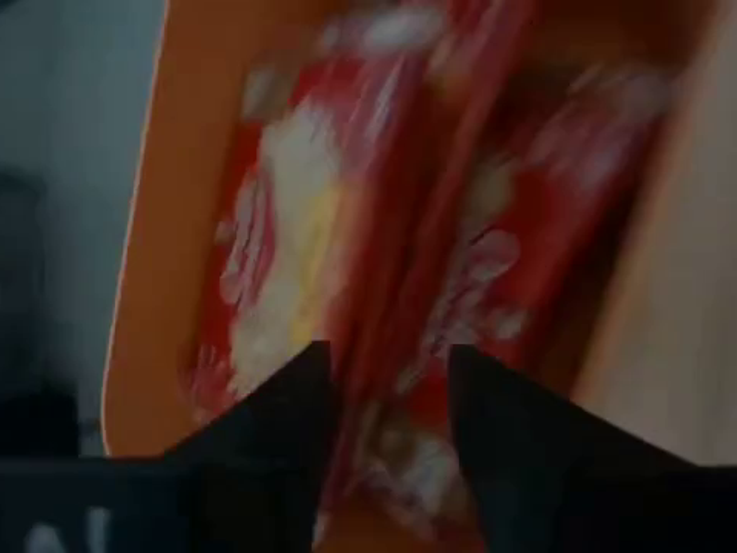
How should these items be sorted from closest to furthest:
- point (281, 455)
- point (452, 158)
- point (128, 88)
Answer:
point (281, 455) < point (452, 158) < point (128, 88)

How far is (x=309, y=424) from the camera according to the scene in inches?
2.88

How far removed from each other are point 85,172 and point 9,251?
60.5 cm

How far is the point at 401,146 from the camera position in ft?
0.501

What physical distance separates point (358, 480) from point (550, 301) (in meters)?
0.107

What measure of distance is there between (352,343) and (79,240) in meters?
2.150

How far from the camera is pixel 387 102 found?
0.146m

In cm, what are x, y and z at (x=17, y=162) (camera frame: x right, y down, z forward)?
(-163.7, -53.3, 225.0)

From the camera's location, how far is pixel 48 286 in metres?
2.094

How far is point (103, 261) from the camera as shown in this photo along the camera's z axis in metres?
1.866

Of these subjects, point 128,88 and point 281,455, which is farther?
point 128,88

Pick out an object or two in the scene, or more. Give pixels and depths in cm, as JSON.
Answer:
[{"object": "red foil bags", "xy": [380, 231], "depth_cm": 15.6}, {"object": "orange plastic tub", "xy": [149, 277], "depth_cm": 21.2}]

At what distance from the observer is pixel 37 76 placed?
2150 millimetres

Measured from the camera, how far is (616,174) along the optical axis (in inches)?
6.24

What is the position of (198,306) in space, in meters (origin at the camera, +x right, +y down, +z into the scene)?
(-0.079, 0.014, 0.228)

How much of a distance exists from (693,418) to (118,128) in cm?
202.3

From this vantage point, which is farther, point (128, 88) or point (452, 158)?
point (128, 88)

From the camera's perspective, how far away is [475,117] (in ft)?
0.538
